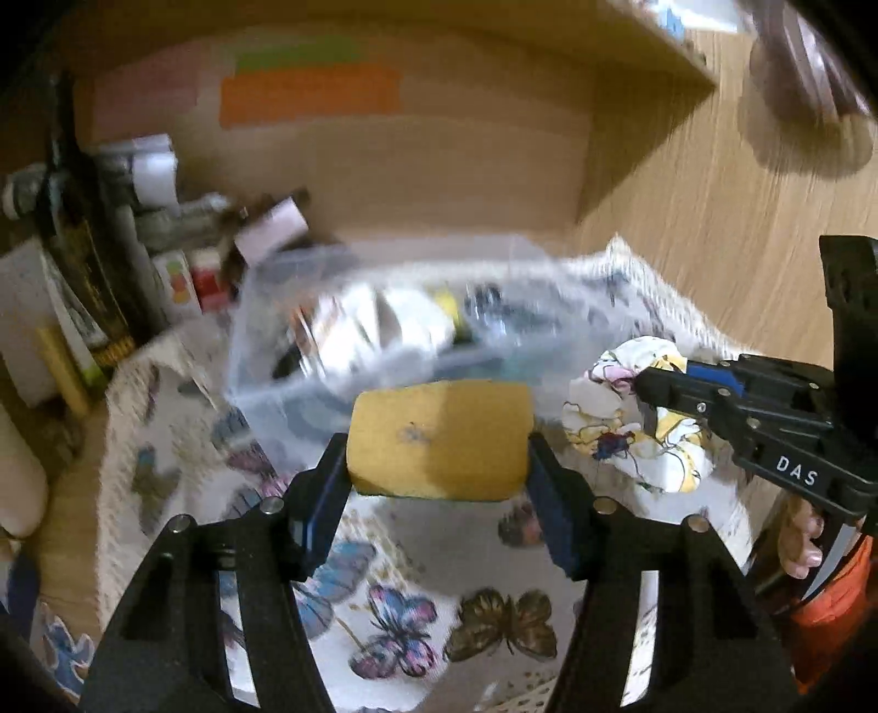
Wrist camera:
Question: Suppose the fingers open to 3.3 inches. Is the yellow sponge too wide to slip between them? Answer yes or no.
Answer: No.

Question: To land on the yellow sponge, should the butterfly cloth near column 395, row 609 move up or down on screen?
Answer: up

